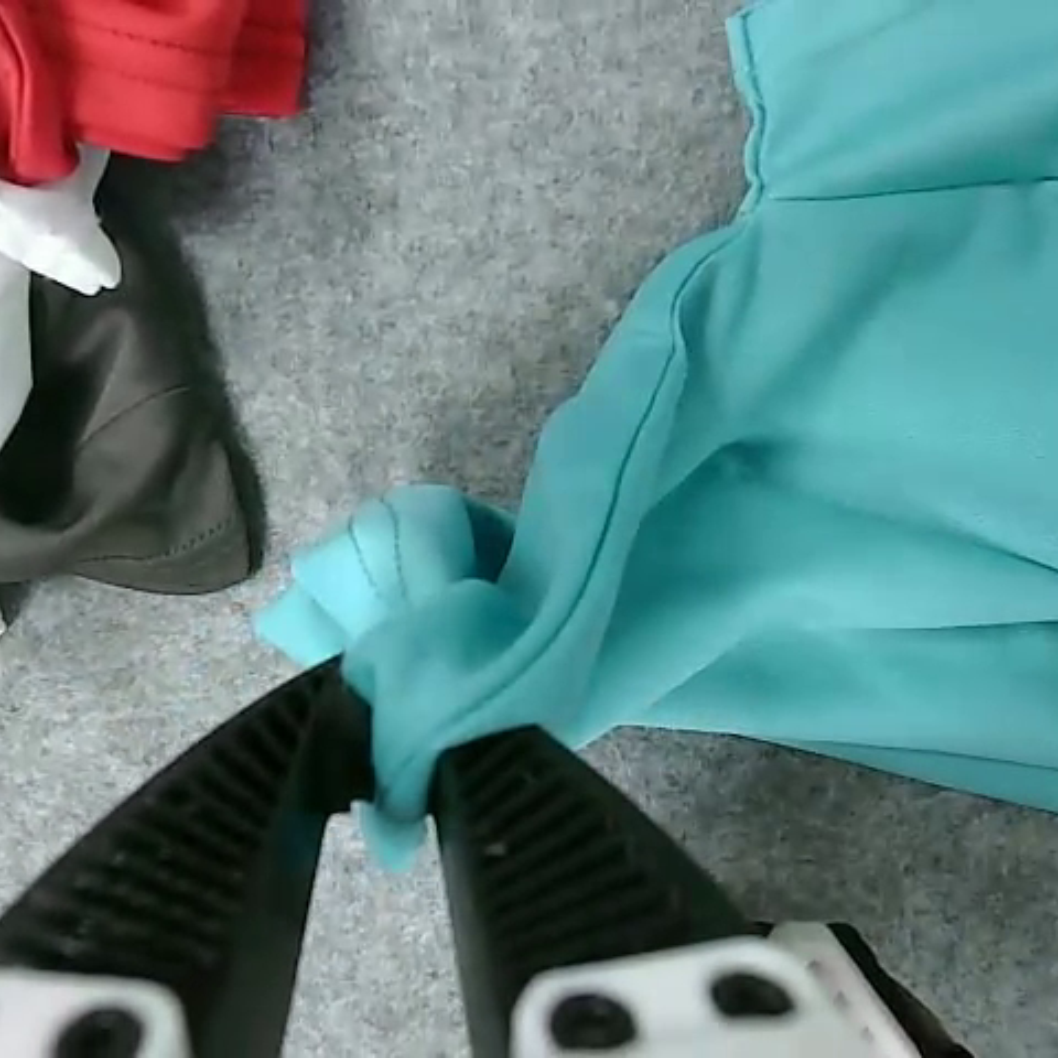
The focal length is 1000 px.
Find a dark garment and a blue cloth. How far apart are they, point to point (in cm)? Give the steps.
Dark garment: at (109, 486), depth ≈ 22.4 cm
Blue cloth: at (834, 512), depth ≈ 18.9 cm
Gap across the image ≈ 14.7 cm
Depth gap = 22.4 − 18.9 = 3.5 cm
Total distance = √(gap across the image² + depth gap²) = √(14.7² + 3.5²) = 15.1 cm
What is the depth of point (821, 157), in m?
0.19
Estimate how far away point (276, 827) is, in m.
0.10
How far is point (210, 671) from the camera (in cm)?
25.9
